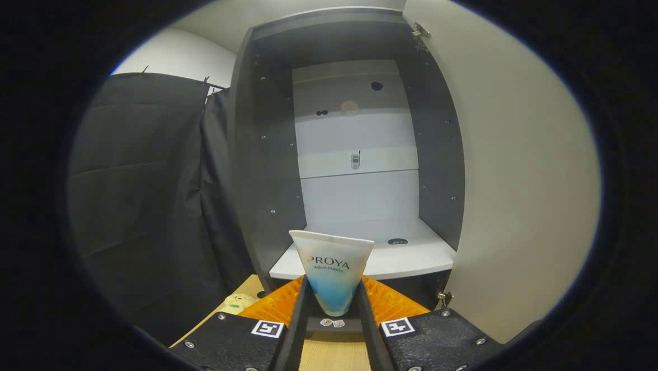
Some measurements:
* **the white bottom shelf located at (410, 258) depth estimate:** 5 inches.
* **the small pale yellow soft toy located at (239, 302) depth estimate:** 7 inches.
* **the tall dark grey cabinet located at (264, 158) depth estimate:** 5 inches.
* **the spot at pixel (268, 134) depth estimate:** 6 inches.
* **the spot at pixel (394, 132) depth estimate:** 8 inches.
* **the spot at pixel (449, 151) depth estimate:** 4 inches.
